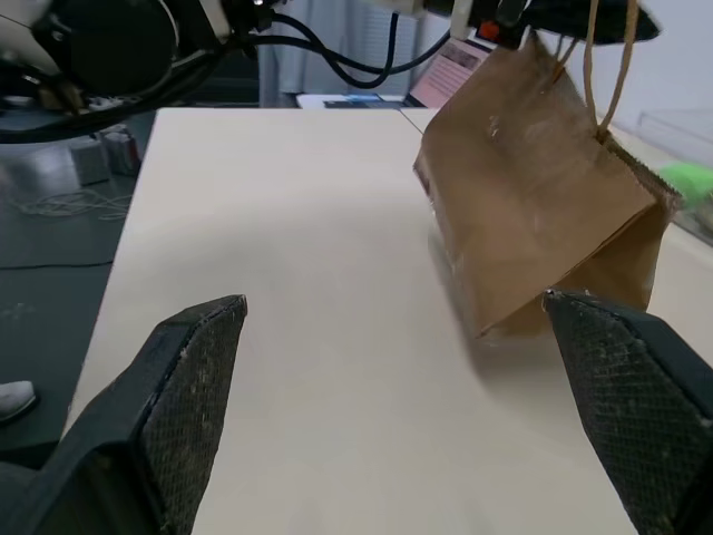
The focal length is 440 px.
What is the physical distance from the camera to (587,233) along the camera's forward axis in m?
0.221

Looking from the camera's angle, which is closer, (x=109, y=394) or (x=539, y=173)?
(x=109, y=394)

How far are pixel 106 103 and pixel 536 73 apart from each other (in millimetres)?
269

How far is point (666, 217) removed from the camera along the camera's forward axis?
0.206 meters

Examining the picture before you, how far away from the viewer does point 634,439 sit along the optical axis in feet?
0.233

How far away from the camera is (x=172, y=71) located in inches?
10.28

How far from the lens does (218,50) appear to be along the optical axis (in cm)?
26.8

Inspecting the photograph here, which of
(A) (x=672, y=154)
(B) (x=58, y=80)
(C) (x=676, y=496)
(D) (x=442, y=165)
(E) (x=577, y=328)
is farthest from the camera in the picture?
(A) (x=672, y=154)

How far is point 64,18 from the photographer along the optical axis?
22.1cm

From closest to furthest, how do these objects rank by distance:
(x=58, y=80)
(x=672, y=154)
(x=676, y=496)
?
1. (x=676, y=496)
2. (x=58, y=80)
3. (x=672, y=154)

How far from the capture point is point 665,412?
0.064 m

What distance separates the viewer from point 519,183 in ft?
0.913

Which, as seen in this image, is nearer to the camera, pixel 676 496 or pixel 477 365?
pixel 676 496

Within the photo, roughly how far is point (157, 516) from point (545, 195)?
25.3cm

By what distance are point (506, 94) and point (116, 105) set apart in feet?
0.829

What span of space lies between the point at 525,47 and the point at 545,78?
3.2 cm

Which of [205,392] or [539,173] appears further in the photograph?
[539,173]

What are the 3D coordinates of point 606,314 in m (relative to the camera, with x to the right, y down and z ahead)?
(0.047, 0.009, 0.080)

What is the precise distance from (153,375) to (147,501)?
1.7 centimetres

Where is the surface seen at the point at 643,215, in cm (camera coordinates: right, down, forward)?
(13.9, -2.5, 20.6)

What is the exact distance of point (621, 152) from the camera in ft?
0.726

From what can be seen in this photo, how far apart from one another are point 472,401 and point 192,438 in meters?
0.226

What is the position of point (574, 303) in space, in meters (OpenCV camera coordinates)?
(0.046, 0.007, 0.090)
